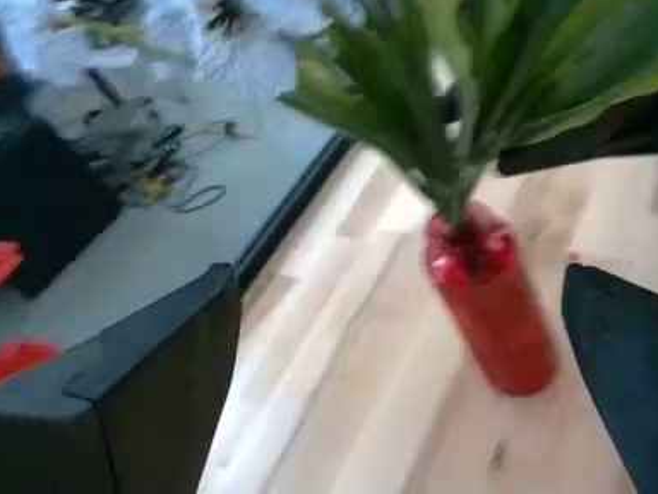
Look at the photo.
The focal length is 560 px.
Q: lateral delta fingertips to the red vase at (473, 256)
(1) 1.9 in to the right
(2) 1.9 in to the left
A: 1
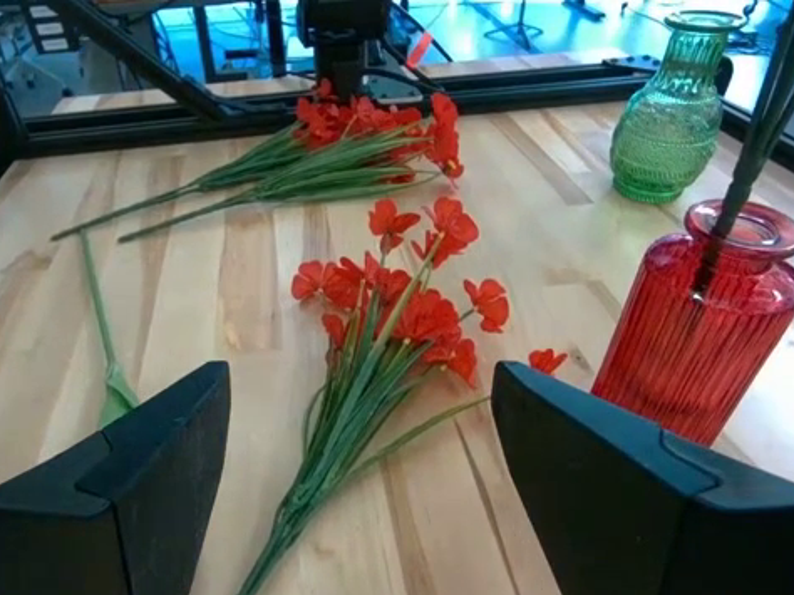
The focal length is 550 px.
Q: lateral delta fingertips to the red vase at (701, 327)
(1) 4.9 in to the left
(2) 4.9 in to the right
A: 2
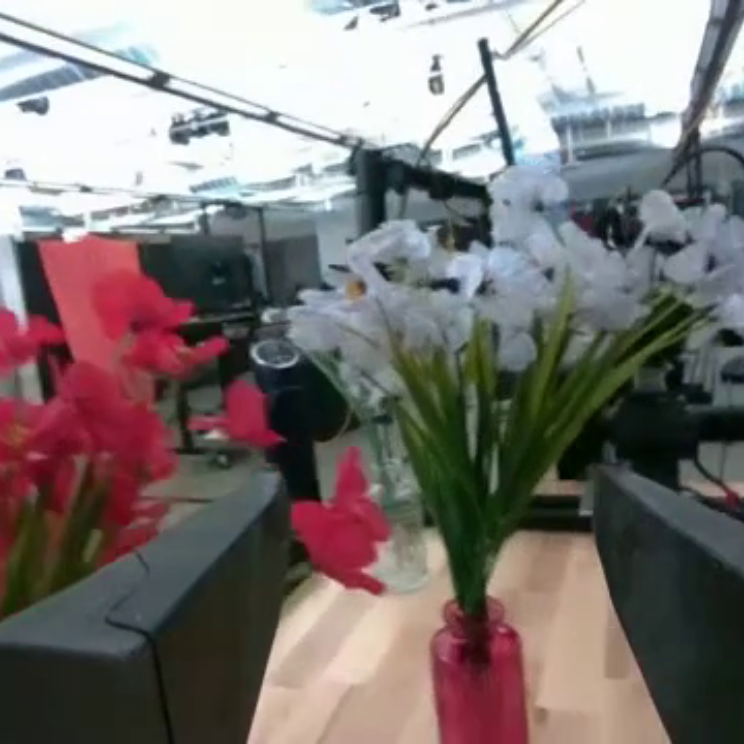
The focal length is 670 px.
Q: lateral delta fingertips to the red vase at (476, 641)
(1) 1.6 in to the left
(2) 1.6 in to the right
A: 2
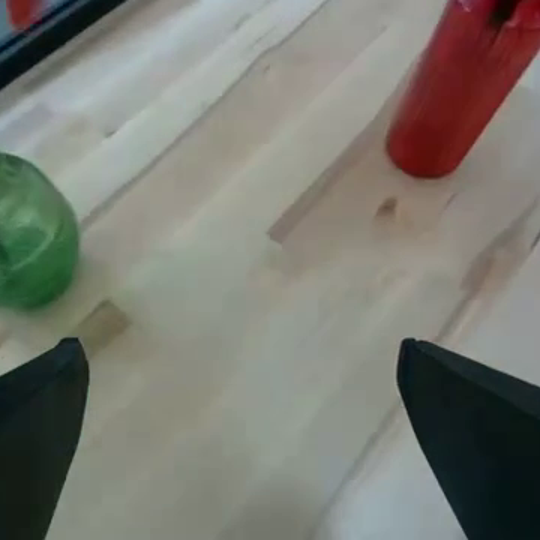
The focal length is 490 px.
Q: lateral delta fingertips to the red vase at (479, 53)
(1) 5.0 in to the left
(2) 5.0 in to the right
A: 2
